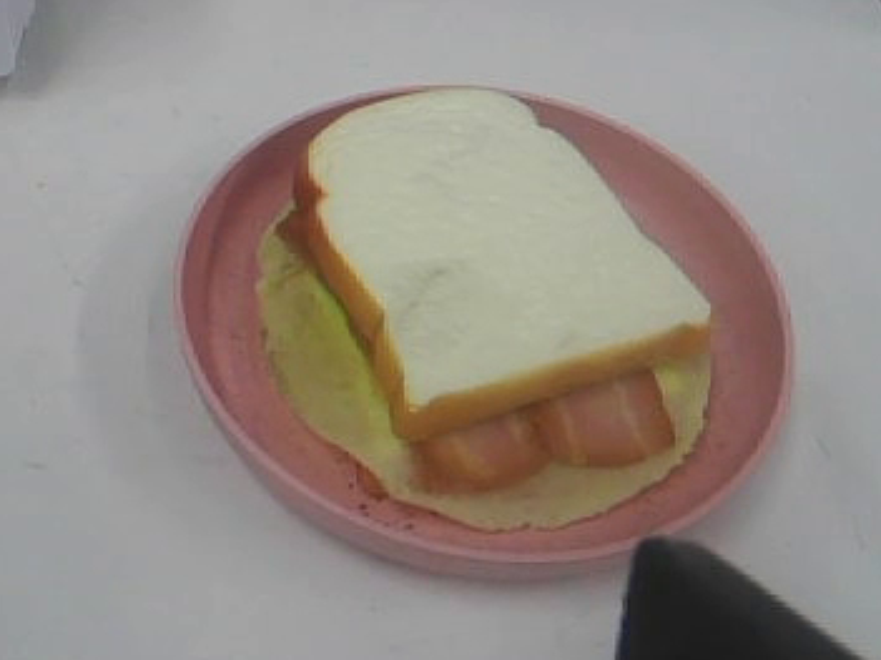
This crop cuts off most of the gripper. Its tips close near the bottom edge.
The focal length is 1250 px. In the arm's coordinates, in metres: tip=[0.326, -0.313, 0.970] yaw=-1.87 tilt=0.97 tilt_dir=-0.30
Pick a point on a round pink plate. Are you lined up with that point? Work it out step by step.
Round pink plate: at (224, 289)
Spot straight below the gripper: below the picture
Gap right in the picture ≈ -0.008 m
Gap up in the picture ≈ 0.223 m
Picture right, in the arm's axes = (cos(yaw), sin(yaw)) = (cos(-1.87), sin(-1.87)) = (-0.295, -0.956)
Picture up, in the arm's axes = (-sin(yaw), cos(yaw)) = (0.956, -0.295)
Move = gap right × picture right + gap up × picture up = -0.008 × (-0.295, -0.956) + 0.223 × (0.956, -0.295) = (0.216, -0.058) m
Target = tip + move = (0.326, -0.313) + (0.216, -0.058) = (0.542, -0.371) m
Distance to move = √(0.216² + (-0.058)²) = 0.224 m
Lined up (within 0.02 m)? 0.224 ≥ 0.02, so no
